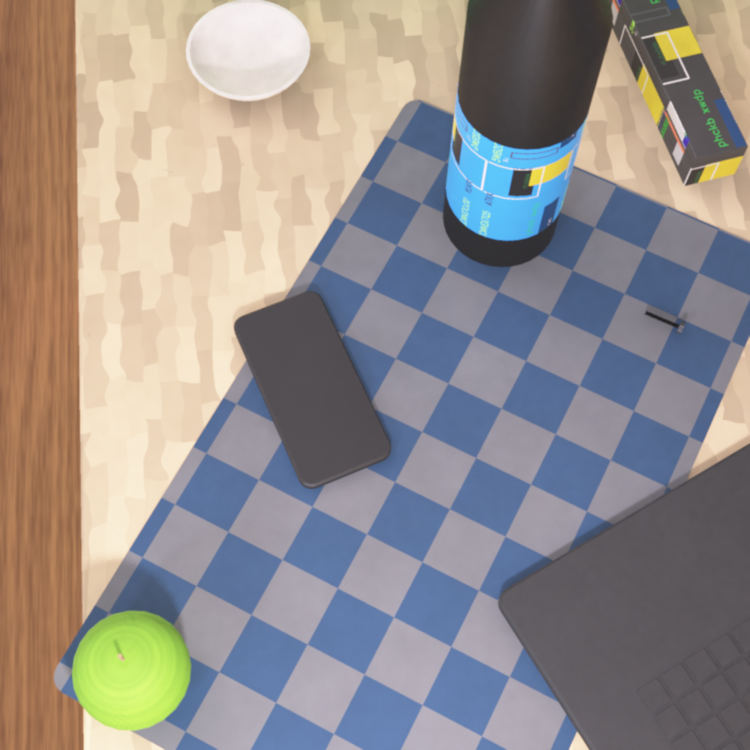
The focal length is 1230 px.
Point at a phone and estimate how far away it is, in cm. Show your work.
Position in the image: (312, 390)
Edges: (267, 407), (355, 369)
Size in pixels = √((355 − 267)² + (407 − 369)²) = 96 px
Actual size ≈ 6.9 cm
Depth = focal length × actual size ÷ size in pixels = 1230 × 6.9 ÷ 96 = 88.4 cm
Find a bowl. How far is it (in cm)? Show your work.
Position in the image: (247, 49)
Edges: (186, 50), (309, 50)
Size in pixels = 309 − 186 = 123 px
Actual size ≈ 9.8 cm
Depth = focal length × actual size ÷ size in pixels = 1230 × 9.8 ÷ 123 = 98.0 cm
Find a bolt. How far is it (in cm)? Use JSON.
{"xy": [666, 321], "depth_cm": 91.2}
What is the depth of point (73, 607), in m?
1.600
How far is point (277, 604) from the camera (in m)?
0.829
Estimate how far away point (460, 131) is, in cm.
82.5
